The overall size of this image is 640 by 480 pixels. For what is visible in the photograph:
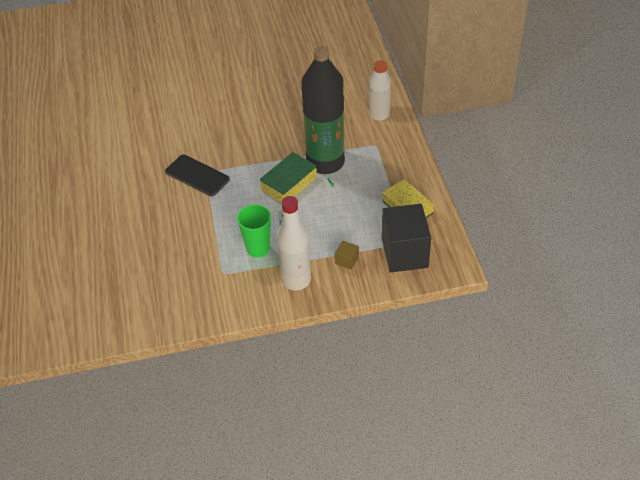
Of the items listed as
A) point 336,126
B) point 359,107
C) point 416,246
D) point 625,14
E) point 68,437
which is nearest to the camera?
point 416,246

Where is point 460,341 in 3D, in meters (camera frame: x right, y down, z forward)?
(0.432, 0.312, 2.836)

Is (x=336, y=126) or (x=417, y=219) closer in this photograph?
(x=417, y=219)

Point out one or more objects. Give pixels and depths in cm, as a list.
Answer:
- cup (255, 229): 183.5 cm
- phone (197, 175): 206.6 cm

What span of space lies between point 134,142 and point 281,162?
370 mm

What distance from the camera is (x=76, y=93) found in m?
2.275

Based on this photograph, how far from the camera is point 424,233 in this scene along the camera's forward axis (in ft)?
5.962

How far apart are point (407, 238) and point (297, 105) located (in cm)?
56.7

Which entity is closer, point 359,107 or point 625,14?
point 359,107

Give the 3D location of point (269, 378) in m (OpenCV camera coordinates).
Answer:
(-0.152, 0.416, 2.772)

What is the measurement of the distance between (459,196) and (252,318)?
1.570 m

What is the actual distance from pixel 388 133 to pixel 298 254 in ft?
1.654

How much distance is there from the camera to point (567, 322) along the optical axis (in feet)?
9.411

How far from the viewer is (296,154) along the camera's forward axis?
2.057 meters

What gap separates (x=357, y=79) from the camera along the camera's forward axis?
227.5 cm

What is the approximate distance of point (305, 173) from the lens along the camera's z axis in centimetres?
201.8

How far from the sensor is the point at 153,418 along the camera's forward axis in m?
2.697

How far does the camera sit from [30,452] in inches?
103.88
